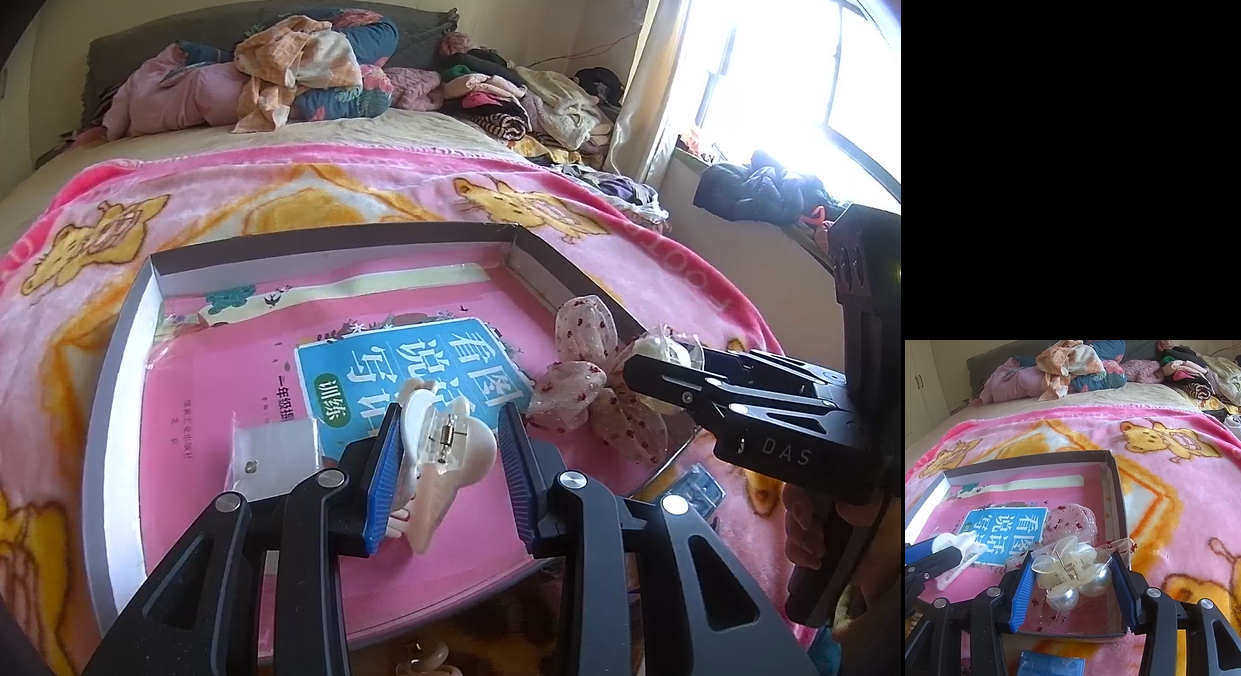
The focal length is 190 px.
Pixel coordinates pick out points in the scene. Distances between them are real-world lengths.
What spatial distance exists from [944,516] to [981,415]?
94.9cm

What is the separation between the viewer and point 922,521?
0.778 feet

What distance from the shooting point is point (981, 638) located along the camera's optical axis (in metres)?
0.05

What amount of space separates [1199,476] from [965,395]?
286.0 centimetres

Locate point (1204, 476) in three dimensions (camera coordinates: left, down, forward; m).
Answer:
(-0.206, -0.050, 0.239)

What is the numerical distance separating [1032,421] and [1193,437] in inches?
16.81

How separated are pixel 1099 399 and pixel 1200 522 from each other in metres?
0.73

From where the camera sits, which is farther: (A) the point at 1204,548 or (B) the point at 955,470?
(B) the point at 955,470

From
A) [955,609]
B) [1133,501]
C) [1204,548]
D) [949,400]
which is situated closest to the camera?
[955,609]

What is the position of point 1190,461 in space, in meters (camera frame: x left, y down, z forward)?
(-0.203, -0.081, 0.273)

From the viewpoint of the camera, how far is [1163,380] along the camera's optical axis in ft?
3.73

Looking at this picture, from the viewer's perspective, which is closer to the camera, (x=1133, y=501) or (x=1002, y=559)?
(x=1002, y=559)

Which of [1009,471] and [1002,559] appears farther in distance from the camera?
[1009,471]

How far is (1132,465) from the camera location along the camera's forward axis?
0.914 feet

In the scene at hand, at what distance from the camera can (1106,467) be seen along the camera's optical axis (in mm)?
254

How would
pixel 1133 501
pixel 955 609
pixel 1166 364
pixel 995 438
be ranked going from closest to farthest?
1. pixel 955 609
2. pixel 1133 501
3. pixel 995 438
4. pixel 1166 364

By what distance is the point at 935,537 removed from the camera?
14.9 centimetres

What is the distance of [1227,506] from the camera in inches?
7.39

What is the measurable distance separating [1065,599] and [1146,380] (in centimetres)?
153.4

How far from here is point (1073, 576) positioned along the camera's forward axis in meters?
0.10

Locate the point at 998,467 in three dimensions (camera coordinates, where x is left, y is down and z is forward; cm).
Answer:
(12.1, -6.6, 28.3)

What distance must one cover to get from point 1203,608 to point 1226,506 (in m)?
0.20

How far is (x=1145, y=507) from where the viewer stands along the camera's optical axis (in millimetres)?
209
